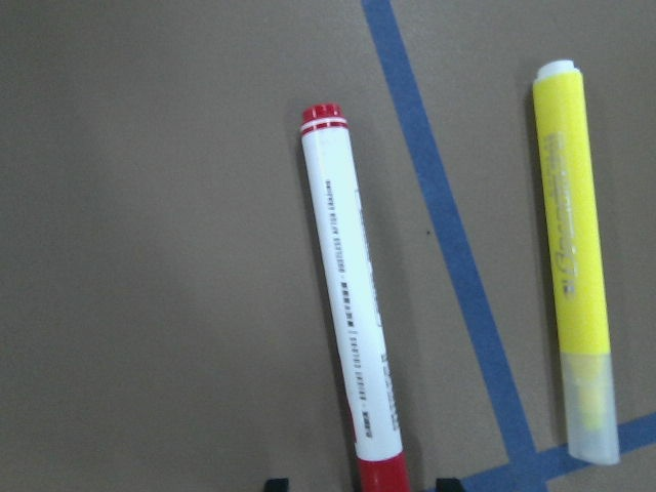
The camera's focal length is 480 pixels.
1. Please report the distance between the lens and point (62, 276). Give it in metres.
Maybe 0.152 metres.
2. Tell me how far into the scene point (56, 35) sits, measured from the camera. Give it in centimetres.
The camera is 15.4 centimetres from point (56, 35).
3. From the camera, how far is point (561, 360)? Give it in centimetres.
Roughly 15.5 centimetres.
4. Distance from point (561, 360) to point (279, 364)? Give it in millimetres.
Roughly 92 millimetres in a straight line.
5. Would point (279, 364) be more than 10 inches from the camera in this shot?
no
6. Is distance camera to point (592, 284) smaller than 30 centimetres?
yes
